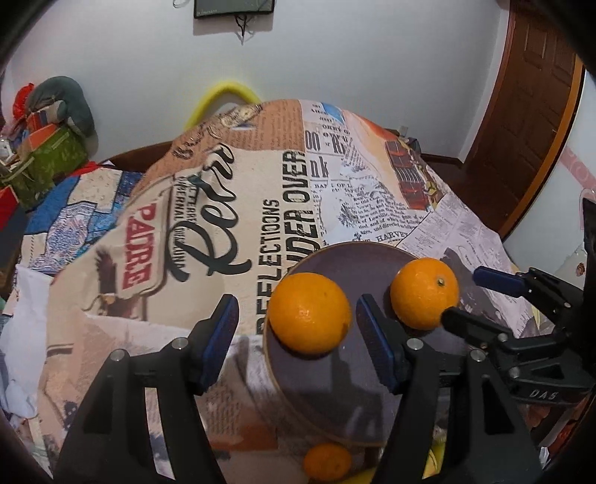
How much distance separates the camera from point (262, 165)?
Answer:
I'd say 37.3 centimetres.
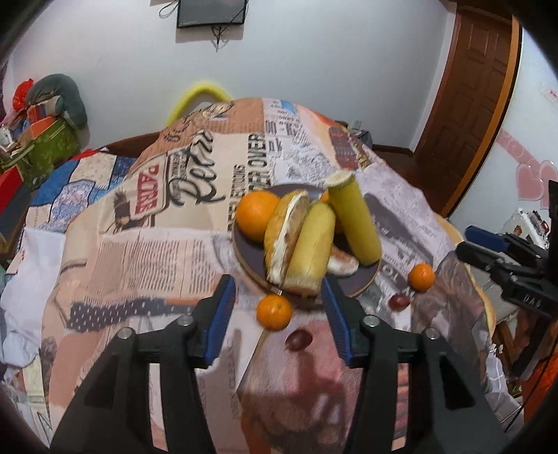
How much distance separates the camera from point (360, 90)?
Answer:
I'd say 140.9 centimetres.
